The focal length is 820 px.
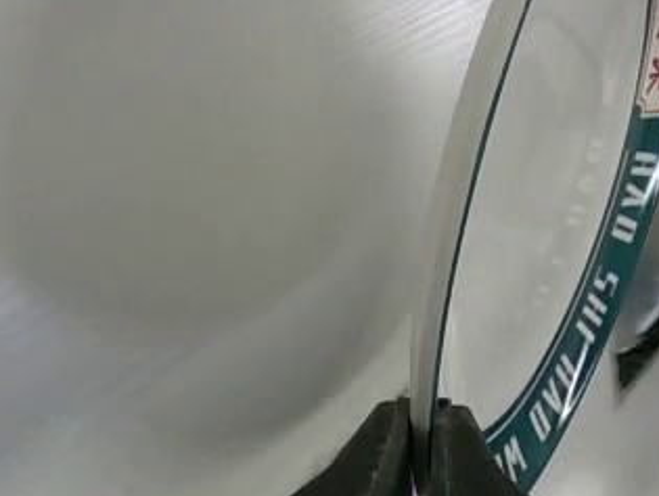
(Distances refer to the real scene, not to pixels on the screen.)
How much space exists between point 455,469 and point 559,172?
0.111m

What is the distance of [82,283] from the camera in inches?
9.18

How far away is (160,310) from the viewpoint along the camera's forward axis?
0.250m

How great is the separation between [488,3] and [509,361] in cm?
16.7

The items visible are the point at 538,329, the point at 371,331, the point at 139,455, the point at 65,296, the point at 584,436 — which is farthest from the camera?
the point at 584,436

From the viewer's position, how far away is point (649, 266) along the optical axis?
1.443 feet

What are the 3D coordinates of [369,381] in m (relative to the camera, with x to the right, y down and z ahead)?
(0.016, 0.052, 0.318)

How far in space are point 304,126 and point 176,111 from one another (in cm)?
4.5

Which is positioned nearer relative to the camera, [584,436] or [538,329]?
[538,329]

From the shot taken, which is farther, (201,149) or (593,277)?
(201,149)

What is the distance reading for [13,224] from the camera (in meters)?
0.218

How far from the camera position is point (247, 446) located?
28.6 cm

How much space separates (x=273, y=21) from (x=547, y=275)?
4.49 inches

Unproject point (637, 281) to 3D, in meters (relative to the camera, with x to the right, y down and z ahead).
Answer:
(0.170, 0.018, 0.434)

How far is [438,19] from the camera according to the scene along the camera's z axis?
29.9 centimetres

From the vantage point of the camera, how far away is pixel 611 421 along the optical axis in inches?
18.18

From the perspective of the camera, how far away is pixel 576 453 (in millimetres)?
440

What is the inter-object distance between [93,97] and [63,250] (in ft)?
0.132

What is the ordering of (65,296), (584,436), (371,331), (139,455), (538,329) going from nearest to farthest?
(538,329)
(65,296)
(139,455)
(371,331)
(584,436)

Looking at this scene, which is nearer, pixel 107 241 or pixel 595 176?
pixel 595 176

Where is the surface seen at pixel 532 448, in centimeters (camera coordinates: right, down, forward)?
(5.5, 5.5, 21.6)

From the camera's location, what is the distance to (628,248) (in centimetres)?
23.3

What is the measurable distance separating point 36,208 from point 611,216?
0.152 m
